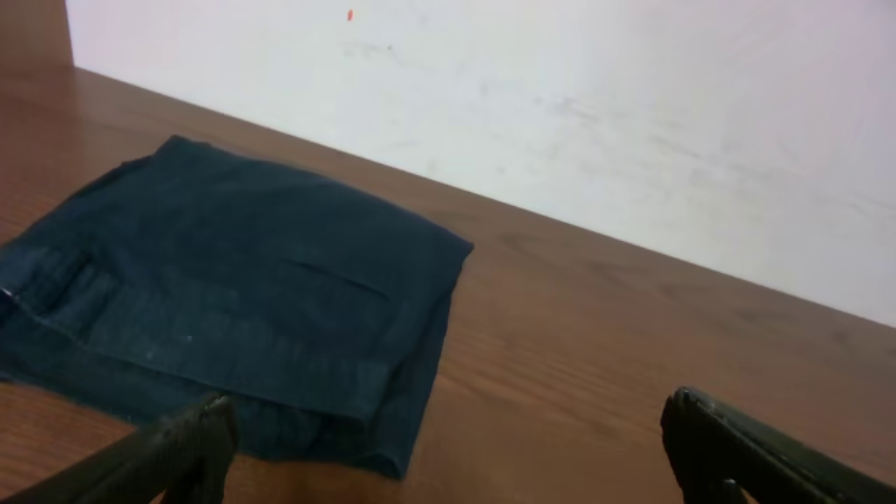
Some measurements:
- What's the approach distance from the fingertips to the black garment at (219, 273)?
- 17.6 cm.
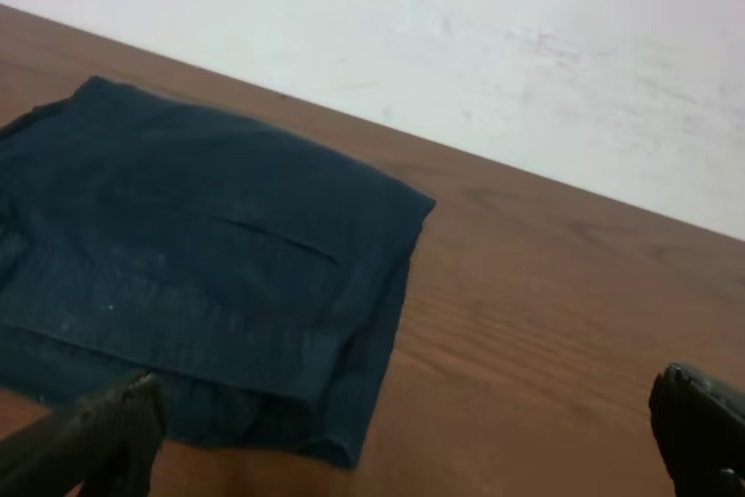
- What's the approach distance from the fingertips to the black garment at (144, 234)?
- 17.6 cm.
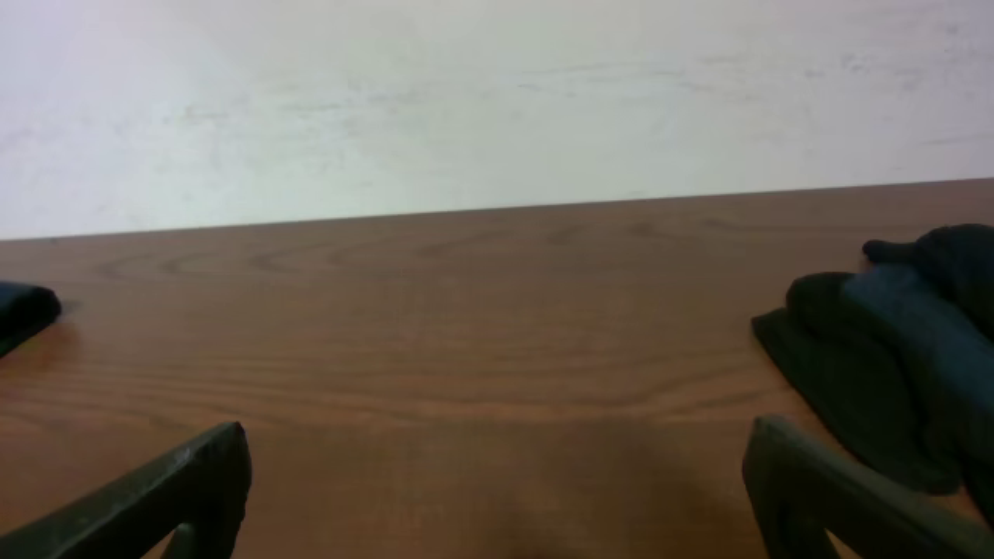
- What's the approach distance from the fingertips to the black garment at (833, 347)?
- 21.4 cm.
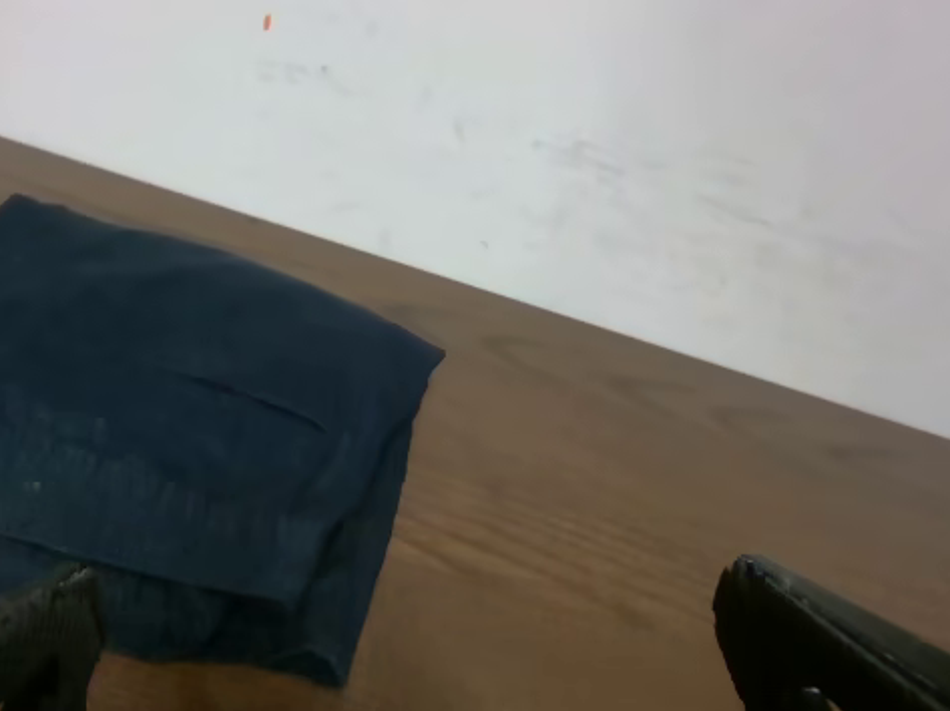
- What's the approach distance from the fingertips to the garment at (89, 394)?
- 17.7 cm.
